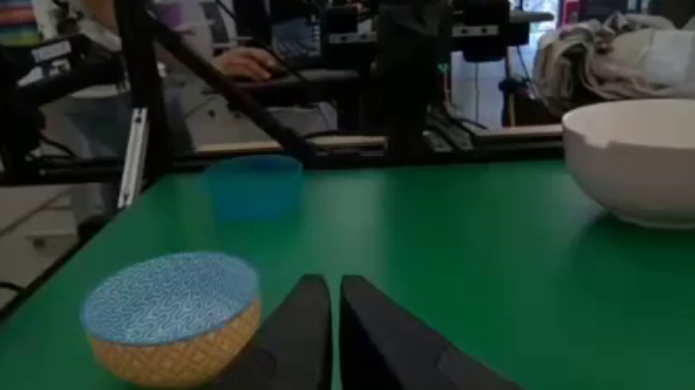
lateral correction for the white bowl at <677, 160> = right
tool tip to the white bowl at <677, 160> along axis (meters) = 0.313
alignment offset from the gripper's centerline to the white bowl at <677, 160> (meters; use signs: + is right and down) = [0.304, 0.059]
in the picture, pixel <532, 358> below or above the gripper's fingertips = below
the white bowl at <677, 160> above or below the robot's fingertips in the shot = above
